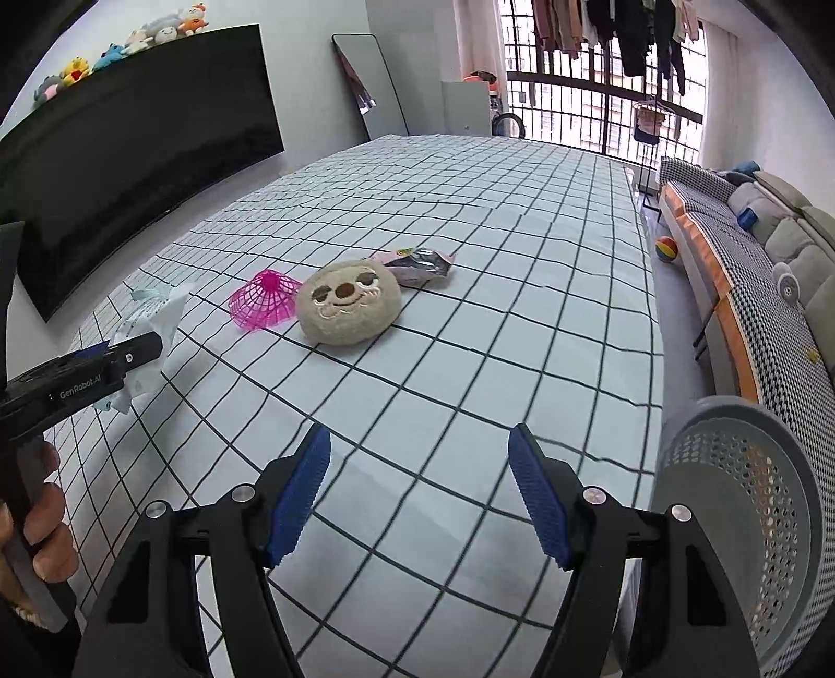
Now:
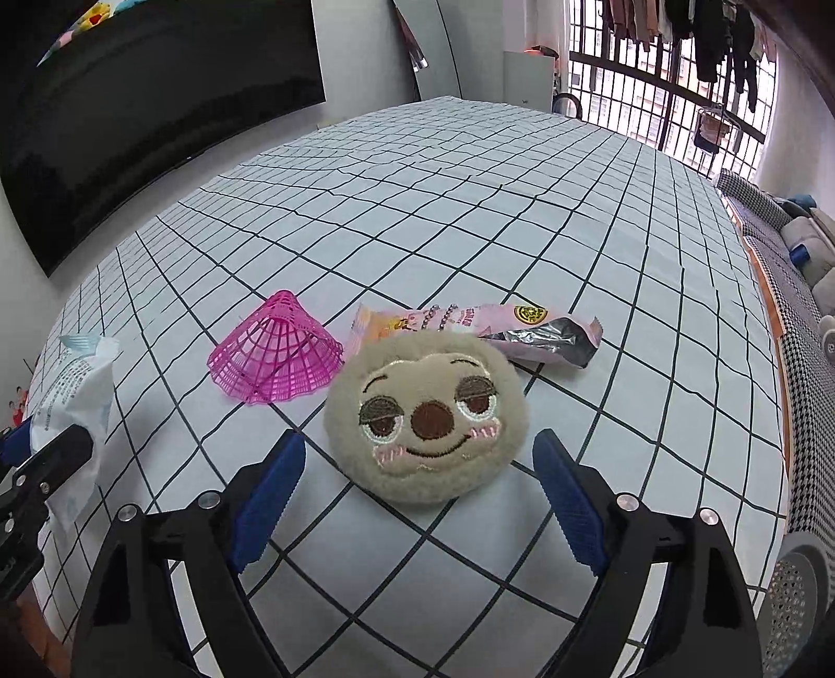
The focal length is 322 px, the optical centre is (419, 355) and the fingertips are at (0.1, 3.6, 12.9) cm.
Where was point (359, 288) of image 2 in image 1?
[317, 268]
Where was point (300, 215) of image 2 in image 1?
[274, 238]
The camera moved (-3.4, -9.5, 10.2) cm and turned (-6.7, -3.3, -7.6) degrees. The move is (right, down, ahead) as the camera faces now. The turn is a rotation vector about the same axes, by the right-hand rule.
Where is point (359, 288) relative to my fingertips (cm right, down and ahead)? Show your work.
Same point in image 1: (317, 268)
Lens distortion: too large to triangulate
Depth ≈ 20.4 cm
Right of the camera ≈ -3.9 cm
Down from the camera ≈ -4.4 cm
From the fingertips = (right, down, depth) - fingertips = (-3.9, -4.4, 20.4) - (0.1, 3.6, 12.9) = (-4.0, -8.0, 7.5) cm
Between the fingers? no
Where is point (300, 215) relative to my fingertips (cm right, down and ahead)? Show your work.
Same point in image 1: (274, 238)
Lens distortion: too large to triangulate
Depth ≈ 28.0 cm
Right of the camera ≈ -11.7 cm
Down from the camera ≈ -13.8 cm
From the fingertips = (right, down, depth) - fingertips = (-11.7, -13.8, 28.0) - (0.1, 3.6, 12.9) = (-11.8, -17.4, 15.1) cm
Between the fingers? no
